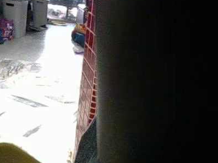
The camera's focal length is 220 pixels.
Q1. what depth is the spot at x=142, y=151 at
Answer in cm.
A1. 6.2 centimetres

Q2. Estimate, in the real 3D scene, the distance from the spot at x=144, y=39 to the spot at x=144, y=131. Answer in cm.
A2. 2.5 centimetres

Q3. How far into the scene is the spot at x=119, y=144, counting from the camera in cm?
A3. 6.5 centimetres

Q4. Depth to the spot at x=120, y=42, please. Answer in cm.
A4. 5.6 centimetres

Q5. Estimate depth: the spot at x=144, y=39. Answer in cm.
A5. 5.2 centimetres

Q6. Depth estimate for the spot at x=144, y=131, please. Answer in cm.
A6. 6.0 centimetres

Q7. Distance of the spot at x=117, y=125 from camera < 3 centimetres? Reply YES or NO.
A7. NO

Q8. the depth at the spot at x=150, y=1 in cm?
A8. 4.9 centimetres

